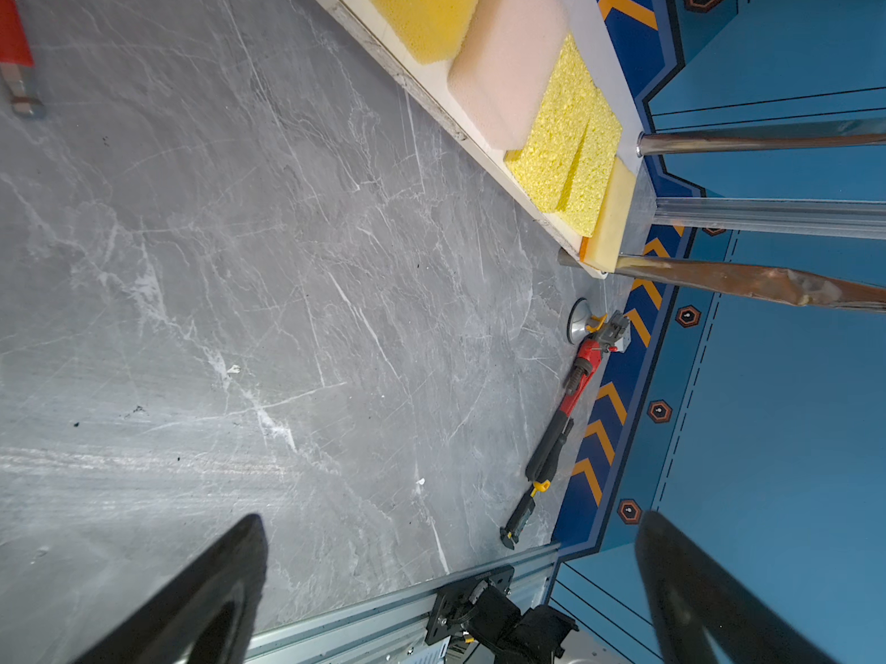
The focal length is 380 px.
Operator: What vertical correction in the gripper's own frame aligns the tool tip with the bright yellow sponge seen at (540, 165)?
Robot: up: 0.051 m
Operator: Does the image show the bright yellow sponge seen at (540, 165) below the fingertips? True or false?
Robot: false
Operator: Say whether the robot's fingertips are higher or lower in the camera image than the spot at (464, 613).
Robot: higher
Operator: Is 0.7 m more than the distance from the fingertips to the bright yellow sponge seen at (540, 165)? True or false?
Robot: true
